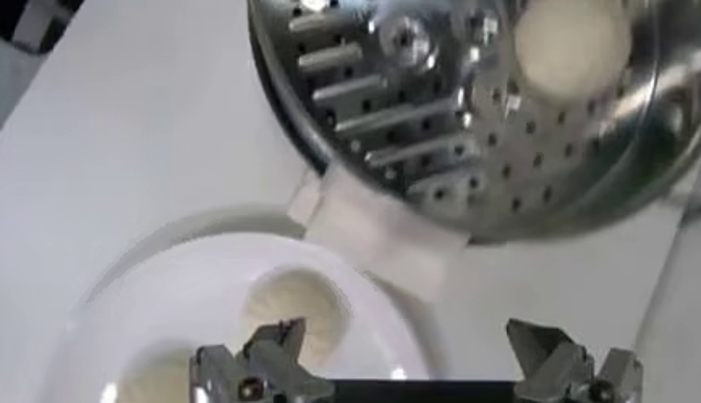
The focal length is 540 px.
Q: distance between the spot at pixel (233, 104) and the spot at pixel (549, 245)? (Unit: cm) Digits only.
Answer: 33.0
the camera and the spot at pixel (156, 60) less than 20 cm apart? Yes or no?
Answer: No.
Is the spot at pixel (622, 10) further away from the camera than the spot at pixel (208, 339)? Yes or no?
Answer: No.
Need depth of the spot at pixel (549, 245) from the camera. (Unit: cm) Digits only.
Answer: 51.9
